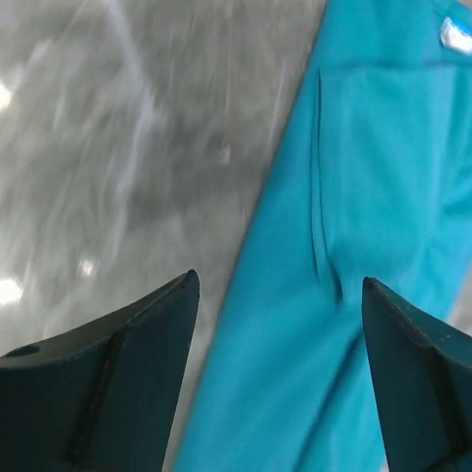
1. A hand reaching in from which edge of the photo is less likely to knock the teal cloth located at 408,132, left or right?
Left
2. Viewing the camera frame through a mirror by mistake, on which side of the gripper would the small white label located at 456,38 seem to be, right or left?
Left
